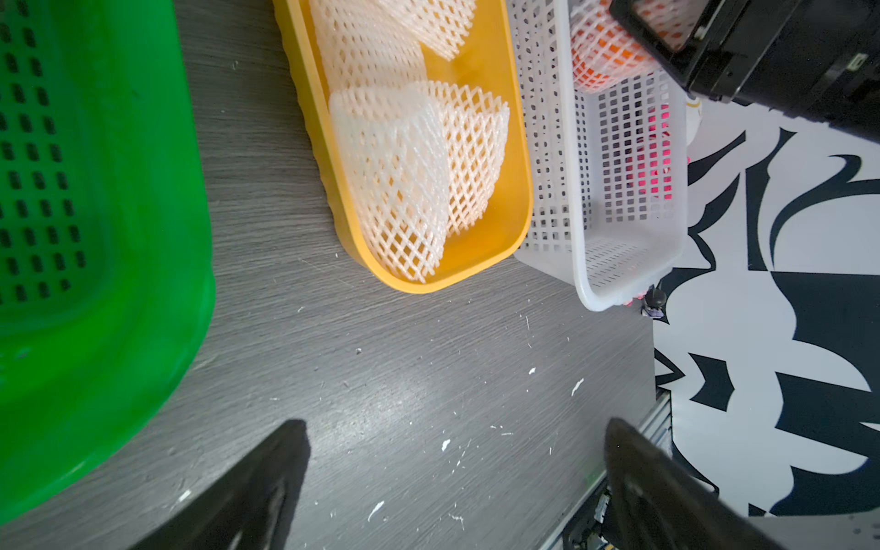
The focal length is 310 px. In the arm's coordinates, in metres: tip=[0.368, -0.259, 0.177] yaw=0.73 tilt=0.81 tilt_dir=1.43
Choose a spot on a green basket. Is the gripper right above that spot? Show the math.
Green basket: pixel (108, 279)
Going straight down, the gripper lands at: (309, 346)
Offset right in the image: about -0.096 m
Offset up in the image: about 0.046 m
Image right, in the arm's axes = (cos(yaw), sin(yaw)) = (cos(0.73), sin(0.73)) = (0.745, 0.667)
Image up, in the arm's axes = (-sin(yaw), cos(yaw)) = (-0.667, 0.745)
Move = offset right * image right + offset up * image up = -0.096 * (0.745, 0.667) + 0.046 * (-0.667, 0.745) = (-0.102, -0.030) m
New position = tip + move = (0.368, -0.259) + (-0.102, -0.030) = (0.266, -0.289) m
Length of the move = sqrt((-0.102)^2 + (-0.030)^2) = 0.106 m
Lined up (within 0.02 m)? 0.106 >= 0.02, so no
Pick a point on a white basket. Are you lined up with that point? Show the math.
White basket: pixel (624, 233)
Going straight down, the gripper lands at: (309, 346)
Offset right in the image: about 0.391 m
Offset up in the image: about 0.094 m
Image right, in the arm's axes = (cos(yaw), sin(yaw)) = (cos(0.73), sin(0.73)) = (0.745, 0.667)
Image up, in the arm's axes = (-sin(yaw), cos(yaw)) = (-0.667, 0.745)
Move = offset right * image right + offset up * image up = 0.391 * (0.745, 0.667) + 0.094 * (-0.667, 0.745) = (0.229, 0.331) m
New position = tip + move = (0.368, -0.259) + (0.229, 0.331) = (0.597, 0.072) m
Length of the move = sqrt(0.229^2 + 0.331^2) = 0.402 m
Lined up (within 0.02 m)? 0.402 >= 0.02, so no
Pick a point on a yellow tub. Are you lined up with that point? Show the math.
Yellow tub: pixel (484, 65)
Going straight down, the gripper lands at: (309, 346)
Offset right in the image: about 0.114 m
Offset up in the image: about 0.200 m
Image right, in the arm's axes = (cos(yaw), sin(yaw)) = (cos(0.73), sin(0.73)) = (0.745, 0.667)
Image up, in the arm's axes = (-sin(yaw), cos(yaw)) = (-0.667, 0.745)
Move = offset right * image right + offset up * image up = 0.114 * (0.745, 0.667) + 0.200 * (-0.667, 0.745) = (-0.048, 0.225) m
New position = tip + move = (0.368, -0.259) + (-0.048, 0.225) = (0.320, -0.034) m
Length of the move = sqrt((-0.048)^2 + 0.225^2) = 0.230 m
Lined up (within 0.02 m)? 0.230 >= 0.02, so no
